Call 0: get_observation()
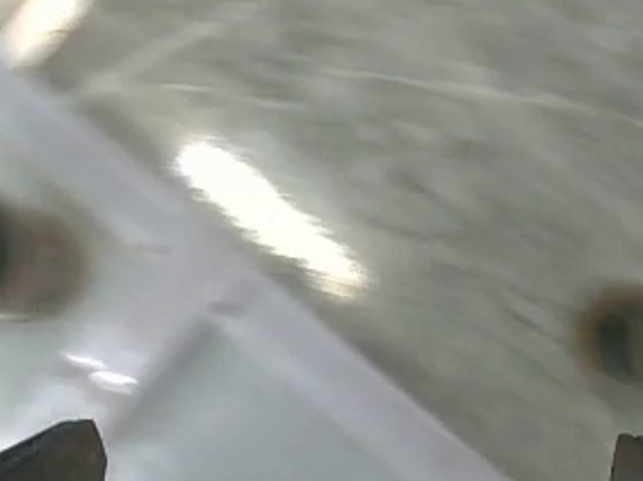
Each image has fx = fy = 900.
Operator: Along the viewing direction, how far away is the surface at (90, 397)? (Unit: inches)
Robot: 12.8 inches.
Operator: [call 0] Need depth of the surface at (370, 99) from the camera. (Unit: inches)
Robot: I'd say 13.3 inches.
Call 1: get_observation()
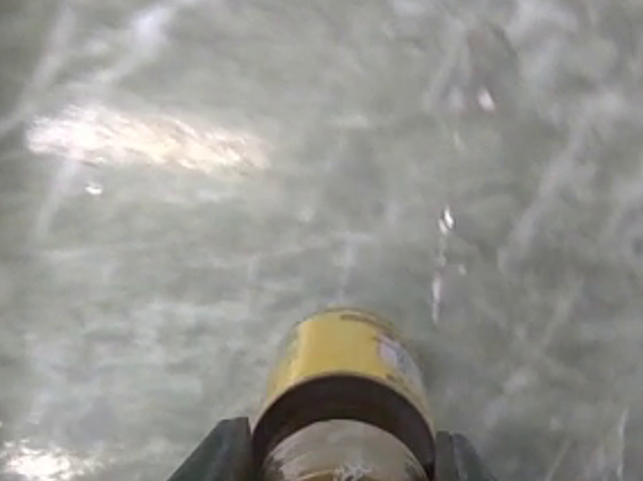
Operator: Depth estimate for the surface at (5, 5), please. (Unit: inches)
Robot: The camera is 12.8 inches from the surface at (5, 5).
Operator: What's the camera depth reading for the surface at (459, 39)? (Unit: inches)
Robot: Roughly 12.9 inches.
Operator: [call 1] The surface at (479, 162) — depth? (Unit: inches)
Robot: The camera is 12.8 inches from the surface at (479, 162).
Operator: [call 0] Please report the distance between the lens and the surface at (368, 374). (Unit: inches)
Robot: About 11.5 inches.
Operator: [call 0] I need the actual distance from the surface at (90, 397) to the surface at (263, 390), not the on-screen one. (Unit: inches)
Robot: About 2.4 inches apart.
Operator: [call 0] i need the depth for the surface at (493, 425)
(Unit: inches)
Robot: 13.1 inches or so.
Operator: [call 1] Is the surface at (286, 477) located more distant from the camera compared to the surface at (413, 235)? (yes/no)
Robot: no
